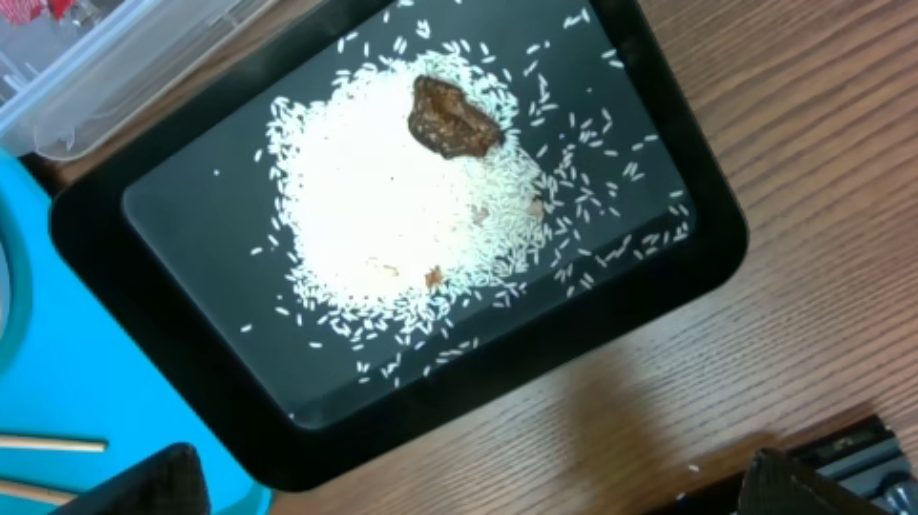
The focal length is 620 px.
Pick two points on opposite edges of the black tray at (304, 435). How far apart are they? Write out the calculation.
Actual span ≈ 28.0 cm
Opposite edges: (129, 331), (663, 60)
Span in pixels = √((663 - 129)² + (331 - 60)²) = 599 px
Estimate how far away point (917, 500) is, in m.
0.33
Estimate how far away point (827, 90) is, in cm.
27.8
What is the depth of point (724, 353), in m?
0.33
